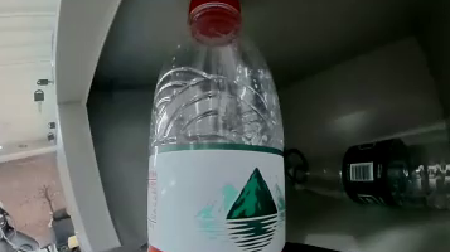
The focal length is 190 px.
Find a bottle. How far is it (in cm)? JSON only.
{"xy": [214, 193], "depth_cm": 6.8}
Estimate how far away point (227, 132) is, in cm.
7.3
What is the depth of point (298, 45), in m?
0.208
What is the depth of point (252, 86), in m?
0.084
